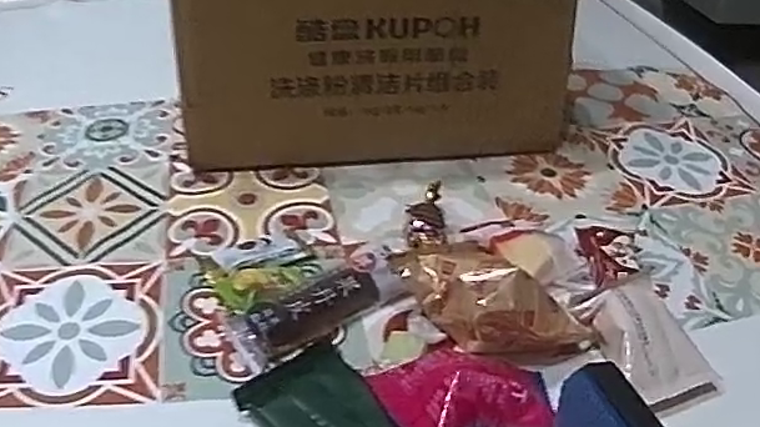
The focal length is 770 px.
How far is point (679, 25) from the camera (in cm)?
244.3
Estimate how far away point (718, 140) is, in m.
0.466
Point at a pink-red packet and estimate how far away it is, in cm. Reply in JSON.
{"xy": [464, 402], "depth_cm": 26.3}
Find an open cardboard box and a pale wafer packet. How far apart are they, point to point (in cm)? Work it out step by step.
Open cardboard box: at (377, 21), depth ≈ 41.1 cm
Pale wafer packet: at (652, 352), depth ≈ 28.7 cm
Gap in the image plane ≈ 18.6 cm
Depth gap = 41.1 - 28.7 = 12.4 cm
Distance = √(gap in the image plane² + depth gap²) = √(18.6² + 12.4²) = 22.4 cm
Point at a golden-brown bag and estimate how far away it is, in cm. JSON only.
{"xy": [496, 302], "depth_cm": 29.7}
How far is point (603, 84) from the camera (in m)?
0.549
